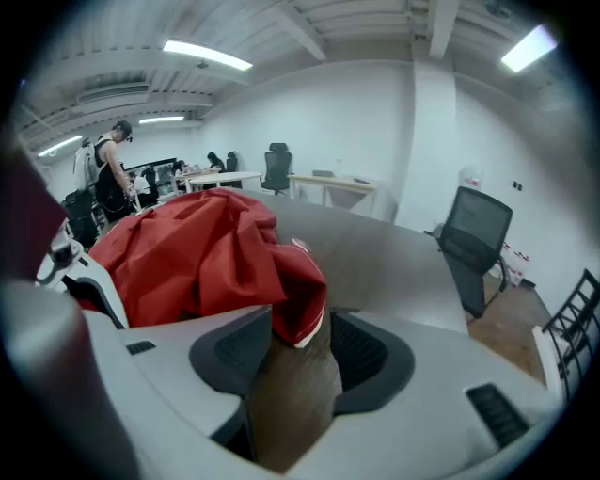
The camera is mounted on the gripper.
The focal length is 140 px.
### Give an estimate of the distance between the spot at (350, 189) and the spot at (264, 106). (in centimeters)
261

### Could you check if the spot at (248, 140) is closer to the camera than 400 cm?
Yes

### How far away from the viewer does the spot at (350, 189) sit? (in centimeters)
128

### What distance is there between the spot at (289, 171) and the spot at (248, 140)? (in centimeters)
137

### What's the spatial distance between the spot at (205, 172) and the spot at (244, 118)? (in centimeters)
152

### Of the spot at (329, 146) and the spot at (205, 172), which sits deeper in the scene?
spot at (205, 172)

